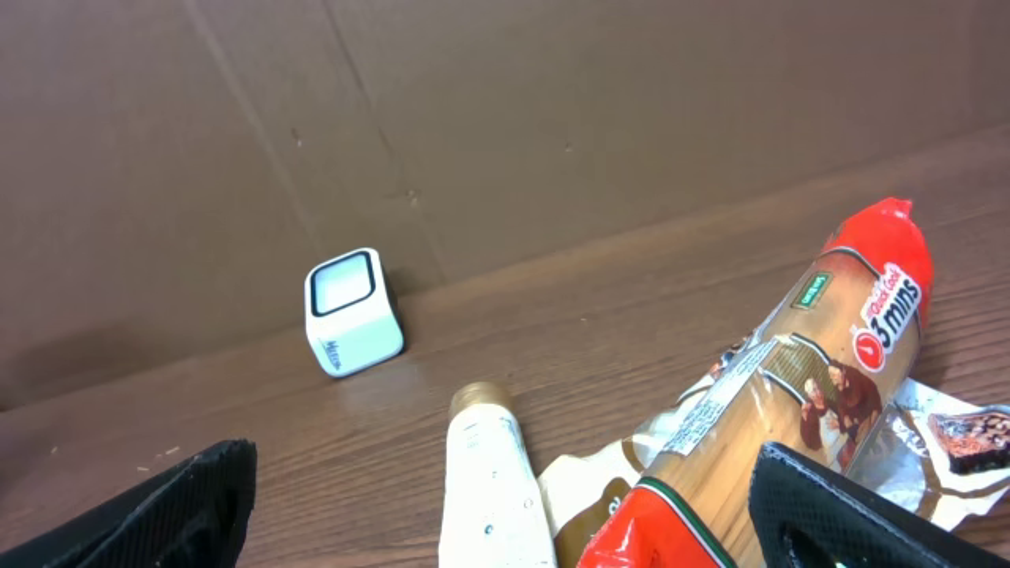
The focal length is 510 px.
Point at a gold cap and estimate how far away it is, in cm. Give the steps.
Position in the image: (482, 393)
Endpoints: (451, 403), (508, 394)
Apparent size = √((508 − 451)² + (403 − 394)²) = 58 px
Physical size ≈ 4.1 cm
Distance from the camera = focal length × physical size / apparent size = 510 × 4.1 / 58 = 36.1 cm
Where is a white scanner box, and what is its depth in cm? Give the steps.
Position in the image: (352, 325)
Endpoints: (306, 327), (390, 300)
Apparent size = √((390 − 306)² + (327 − 300)²) = 88 px
Physical size ≈ 9.2 cm
Distance from the camera = focal length × physical size / apparent size = 510 × 9.2 / 88 = 53.3 cm
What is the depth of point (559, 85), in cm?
54.6
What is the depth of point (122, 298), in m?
0.724
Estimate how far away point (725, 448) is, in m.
0.204
